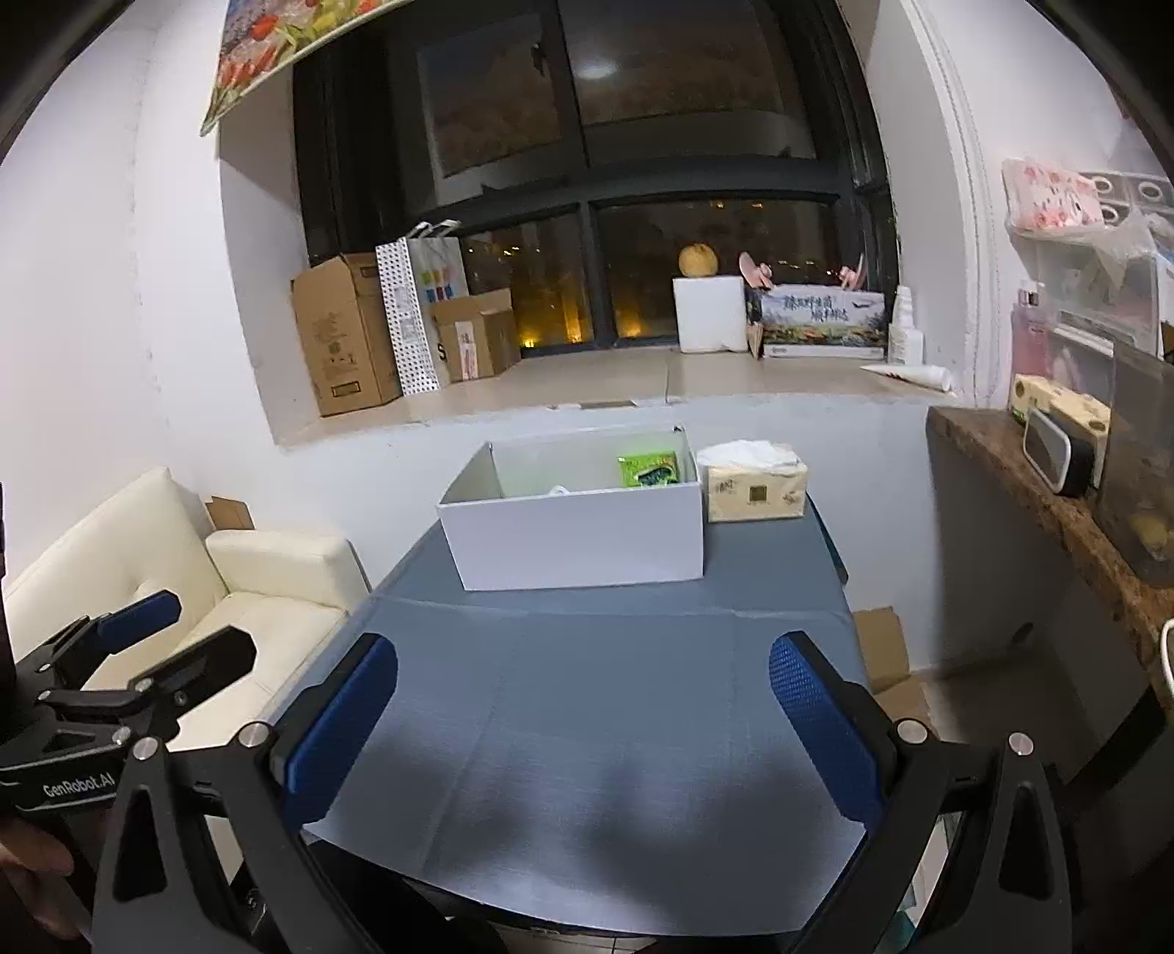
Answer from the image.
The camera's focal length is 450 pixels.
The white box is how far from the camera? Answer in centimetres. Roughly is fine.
48
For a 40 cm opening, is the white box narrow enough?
yep
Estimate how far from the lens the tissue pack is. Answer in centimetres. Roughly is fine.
55
